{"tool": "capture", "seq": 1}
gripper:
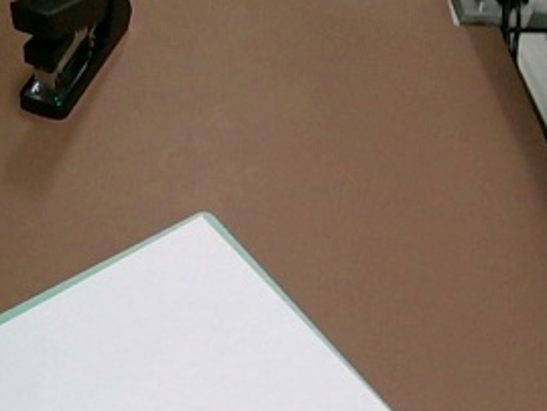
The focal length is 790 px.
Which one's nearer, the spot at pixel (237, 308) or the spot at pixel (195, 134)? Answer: the spot at pixel (237, 308)
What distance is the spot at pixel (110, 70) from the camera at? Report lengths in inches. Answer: 26.3 inches
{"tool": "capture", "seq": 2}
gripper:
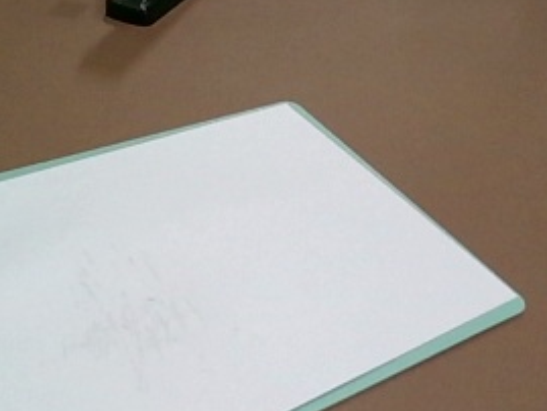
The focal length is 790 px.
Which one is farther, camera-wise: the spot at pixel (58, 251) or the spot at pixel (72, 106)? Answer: the spot at pixel (72, 106)
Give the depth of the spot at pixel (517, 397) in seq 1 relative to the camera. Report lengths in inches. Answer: 19.8 inches
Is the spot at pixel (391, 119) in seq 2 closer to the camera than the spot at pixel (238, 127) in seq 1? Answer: yep
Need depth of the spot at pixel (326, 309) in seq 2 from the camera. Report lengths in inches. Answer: 15.0 inches
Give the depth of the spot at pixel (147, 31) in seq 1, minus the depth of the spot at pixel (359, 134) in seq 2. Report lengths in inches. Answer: 7.5 inches
